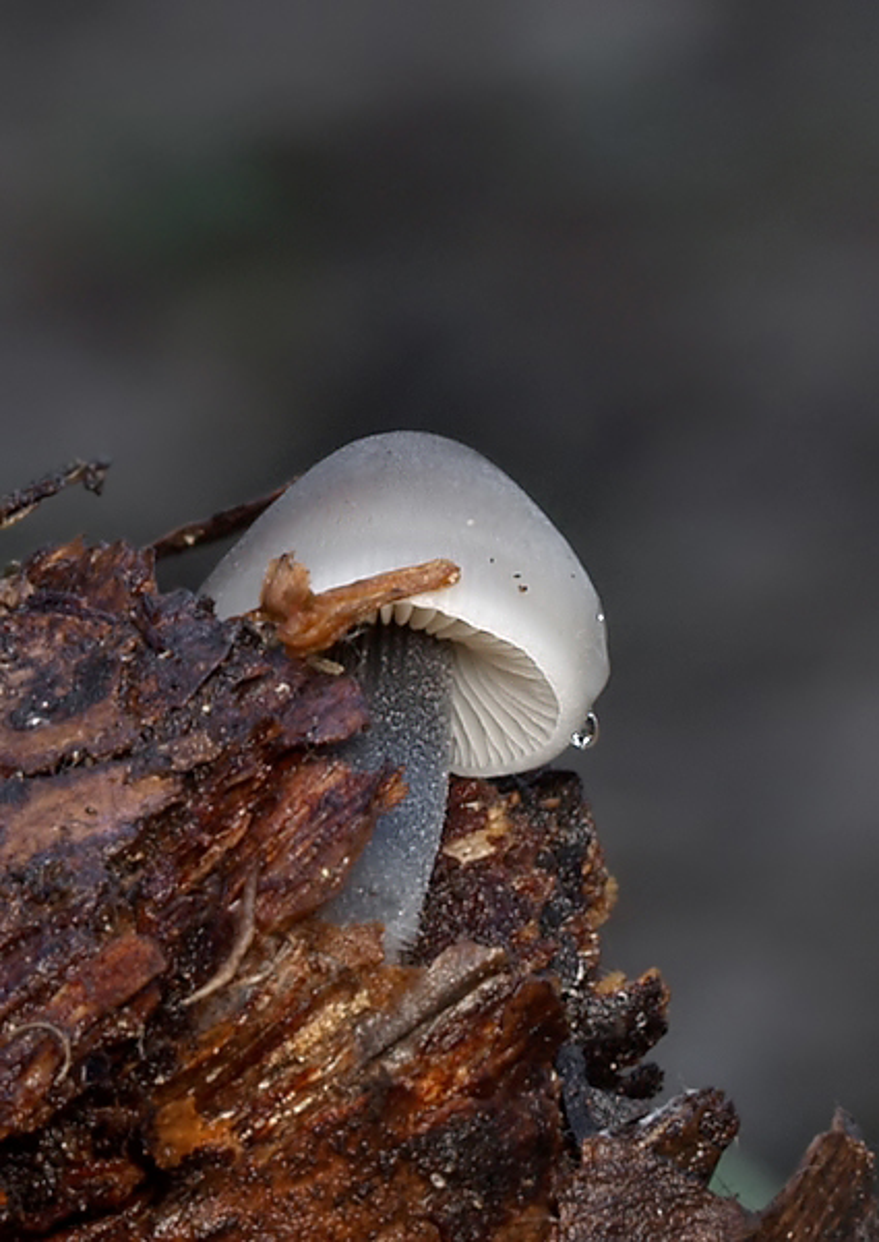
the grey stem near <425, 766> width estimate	0.4 cm
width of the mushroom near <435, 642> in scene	1.5 cm
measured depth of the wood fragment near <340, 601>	8.2 cm
